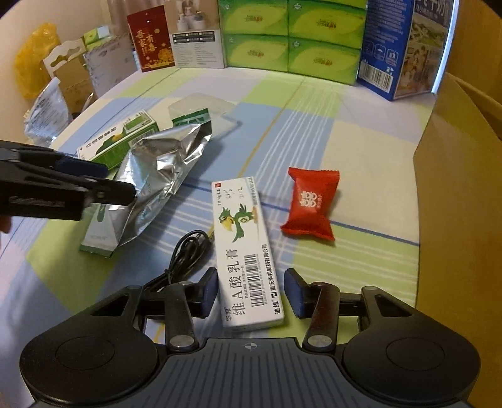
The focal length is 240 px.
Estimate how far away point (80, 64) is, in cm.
67.4
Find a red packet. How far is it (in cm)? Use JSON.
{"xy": [314, 190], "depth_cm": 19.5}
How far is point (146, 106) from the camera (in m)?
0.35
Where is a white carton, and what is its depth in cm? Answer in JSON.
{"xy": [250, 296], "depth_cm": 14.5}
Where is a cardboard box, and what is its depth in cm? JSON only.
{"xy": [392, 56], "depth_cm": 27.0}
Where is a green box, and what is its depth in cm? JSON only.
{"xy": [244, 50], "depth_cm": 37.9}
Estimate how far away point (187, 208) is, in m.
0.22
